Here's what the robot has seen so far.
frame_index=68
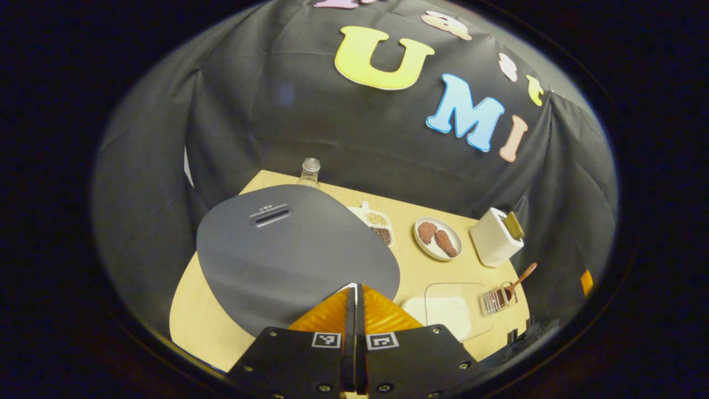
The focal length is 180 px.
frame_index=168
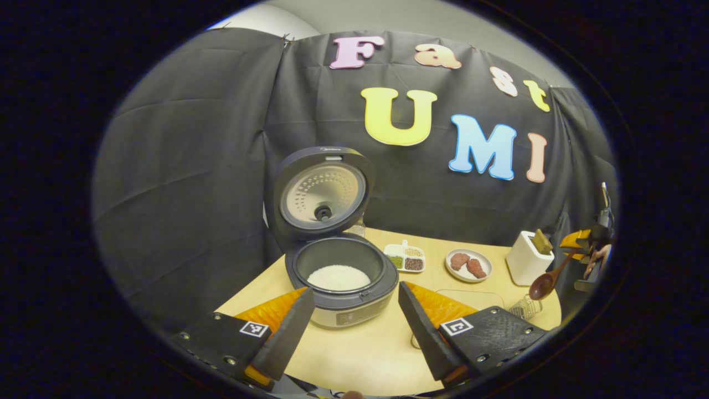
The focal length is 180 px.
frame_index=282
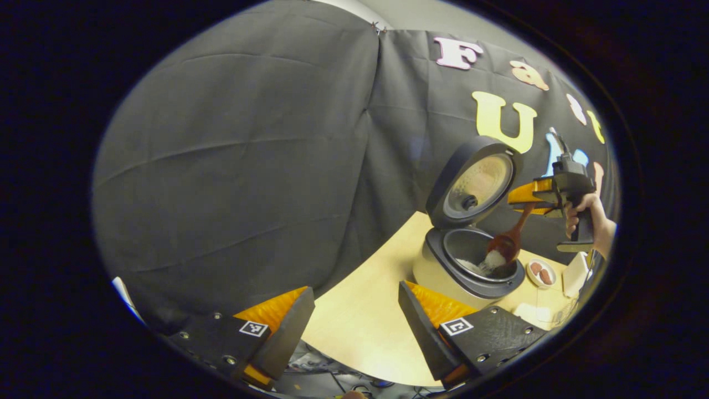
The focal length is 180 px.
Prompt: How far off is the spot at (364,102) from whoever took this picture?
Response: around 31.6 inches

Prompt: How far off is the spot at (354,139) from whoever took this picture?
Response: around 32.8 inches

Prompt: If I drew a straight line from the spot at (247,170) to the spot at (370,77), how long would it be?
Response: around 34.1 inches

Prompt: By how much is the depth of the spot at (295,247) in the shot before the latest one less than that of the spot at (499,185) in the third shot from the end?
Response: 13.3 inches

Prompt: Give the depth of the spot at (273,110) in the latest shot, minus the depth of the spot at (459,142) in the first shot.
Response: -4.5 inches

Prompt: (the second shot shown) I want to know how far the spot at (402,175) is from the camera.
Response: around 31.6 inches

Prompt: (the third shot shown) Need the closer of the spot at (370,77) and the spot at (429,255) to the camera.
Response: the spot at (429,255)

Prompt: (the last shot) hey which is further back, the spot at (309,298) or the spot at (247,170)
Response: the spot at (247,170)

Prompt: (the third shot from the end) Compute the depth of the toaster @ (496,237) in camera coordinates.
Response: around 20.7 inches

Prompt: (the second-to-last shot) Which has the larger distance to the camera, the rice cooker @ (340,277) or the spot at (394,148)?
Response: the spot at (394,148)

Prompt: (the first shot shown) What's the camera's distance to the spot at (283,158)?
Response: around 25.9 inches

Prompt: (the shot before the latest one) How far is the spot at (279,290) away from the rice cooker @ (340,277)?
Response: around 8.0 inches

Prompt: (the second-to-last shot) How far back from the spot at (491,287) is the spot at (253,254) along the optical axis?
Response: around 16.4 inches

